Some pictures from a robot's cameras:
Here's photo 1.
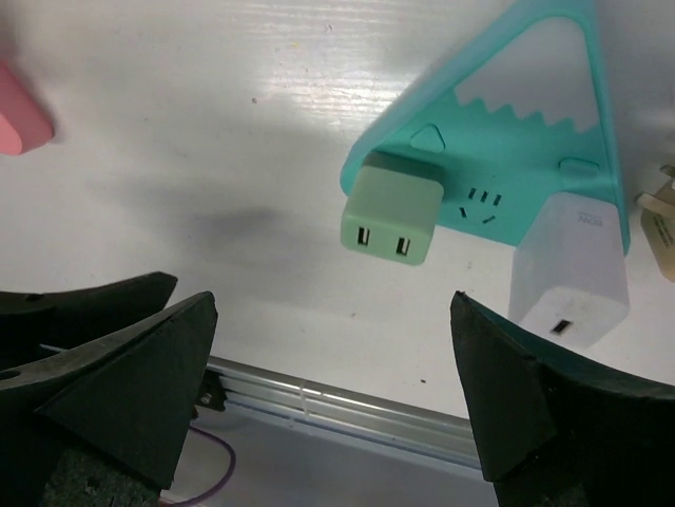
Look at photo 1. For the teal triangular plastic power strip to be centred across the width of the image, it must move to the left.
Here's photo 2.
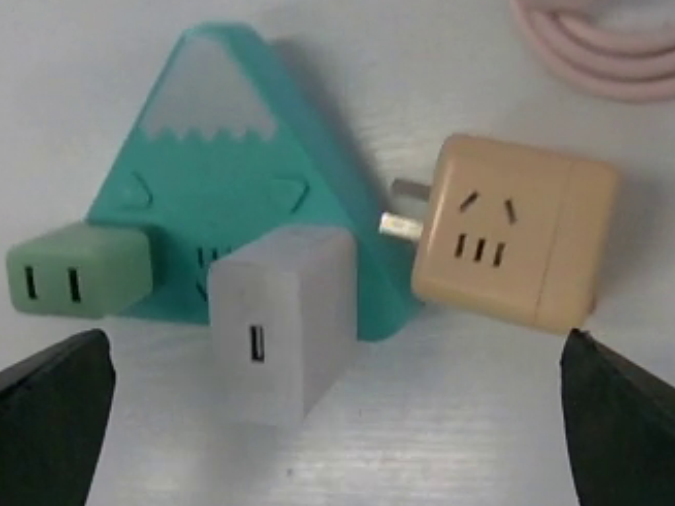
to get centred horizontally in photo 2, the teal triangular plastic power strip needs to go right.
